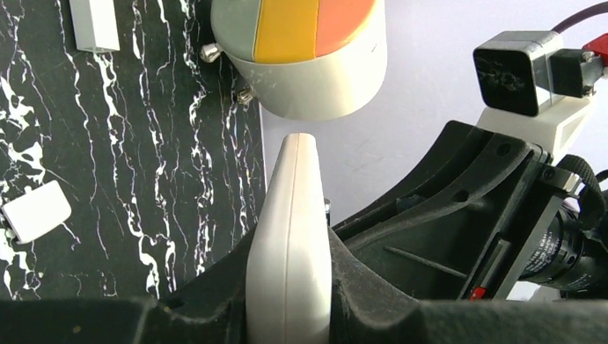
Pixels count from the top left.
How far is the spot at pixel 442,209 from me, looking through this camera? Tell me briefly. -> It's about 19cm away.
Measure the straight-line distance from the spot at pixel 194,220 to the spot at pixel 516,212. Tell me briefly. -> roughly 42cm
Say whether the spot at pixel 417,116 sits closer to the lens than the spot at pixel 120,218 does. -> No.
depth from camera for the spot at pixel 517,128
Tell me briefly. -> 22cm or so.
